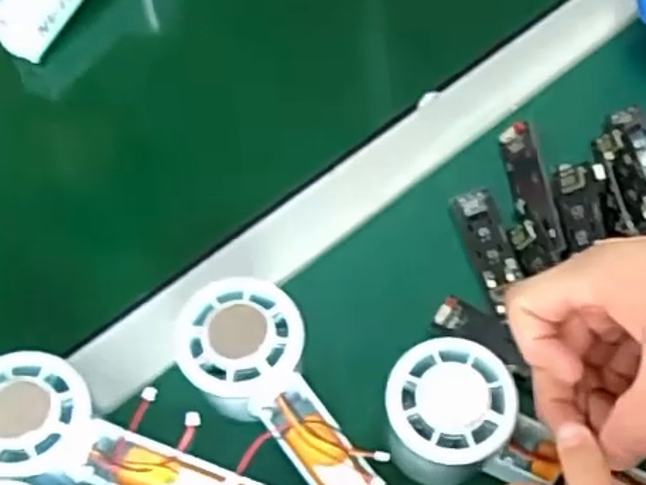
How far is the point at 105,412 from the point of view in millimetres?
421

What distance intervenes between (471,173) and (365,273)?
0.090 metres

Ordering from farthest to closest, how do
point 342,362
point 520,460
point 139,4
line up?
point 139,4
point 342,362
point 520,460

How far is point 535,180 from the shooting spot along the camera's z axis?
0.460 metres

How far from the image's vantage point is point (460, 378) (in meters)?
0.354

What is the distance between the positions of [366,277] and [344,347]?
1.69 inches

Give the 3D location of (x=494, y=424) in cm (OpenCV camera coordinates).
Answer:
(7.5, 8.0, 34.5)

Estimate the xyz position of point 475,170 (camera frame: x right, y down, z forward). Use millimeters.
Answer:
(91, -42, 479)

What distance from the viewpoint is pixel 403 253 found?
0.456 metres

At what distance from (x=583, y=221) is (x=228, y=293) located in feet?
0.647

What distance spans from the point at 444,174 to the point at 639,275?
0.630ft

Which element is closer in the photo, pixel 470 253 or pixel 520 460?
pixel 520 460

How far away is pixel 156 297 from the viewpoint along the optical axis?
0.453 m

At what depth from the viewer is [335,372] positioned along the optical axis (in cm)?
42.5

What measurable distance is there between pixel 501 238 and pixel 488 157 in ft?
0.190

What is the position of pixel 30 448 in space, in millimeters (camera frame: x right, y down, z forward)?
(-126, 90, 359)

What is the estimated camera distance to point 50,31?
0.561 meters

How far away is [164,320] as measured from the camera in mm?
445

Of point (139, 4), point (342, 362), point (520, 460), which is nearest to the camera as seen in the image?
point (520, 460)

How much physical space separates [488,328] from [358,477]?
0.114 m

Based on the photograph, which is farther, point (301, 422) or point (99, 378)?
point (99, 378)

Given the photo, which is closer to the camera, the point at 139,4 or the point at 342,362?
the point at 342,362

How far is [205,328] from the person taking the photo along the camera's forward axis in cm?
37.8
